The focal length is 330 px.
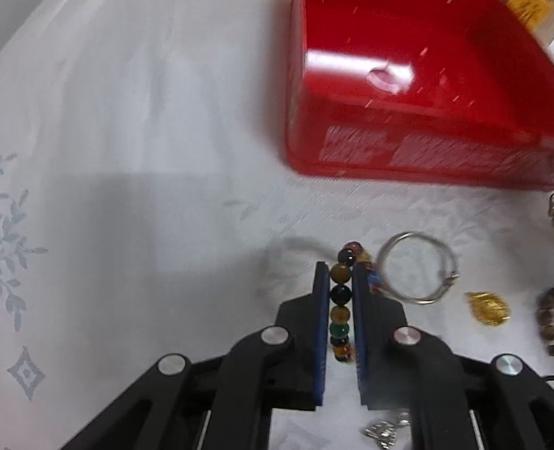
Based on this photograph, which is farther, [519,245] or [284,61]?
[284,61]

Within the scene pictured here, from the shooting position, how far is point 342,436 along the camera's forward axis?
0.478ft

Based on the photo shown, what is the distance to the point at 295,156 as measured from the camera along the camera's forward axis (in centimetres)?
19.4

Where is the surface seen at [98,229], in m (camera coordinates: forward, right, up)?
(0.184, -0.112, -0.005)

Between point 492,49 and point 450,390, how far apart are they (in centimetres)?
39.5

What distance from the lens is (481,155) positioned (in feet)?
0.58

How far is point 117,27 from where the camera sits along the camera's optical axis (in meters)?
0.26

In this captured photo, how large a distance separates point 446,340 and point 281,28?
291 millimetres

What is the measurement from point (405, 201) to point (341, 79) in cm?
11.8

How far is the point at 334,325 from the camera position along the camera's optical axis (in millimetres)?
121

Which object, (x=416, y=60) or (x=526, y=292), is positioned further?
(x=416, y=60)

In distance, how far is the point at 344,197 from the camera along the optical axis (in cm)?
20.3

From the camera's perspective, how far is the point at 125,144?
0.21 m

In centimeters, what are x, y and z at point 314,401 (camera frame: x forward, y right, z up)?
(7.3, 0.7, -4.3)

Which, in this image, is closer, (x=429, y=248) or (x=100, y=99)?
(x=429, y=248)

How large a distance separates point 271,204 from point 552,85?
0.939 ft

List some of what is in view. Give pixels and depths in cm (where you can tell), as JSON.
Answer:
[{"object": "open red tin", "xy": [425, 109], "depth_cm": 14.9}, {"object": "multicoloured bead bracelet", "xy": [341, 308]}, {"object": "gold pendant", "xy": [488, 307], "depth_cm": 17.1}]

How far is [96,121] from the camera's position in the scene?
0.22 m
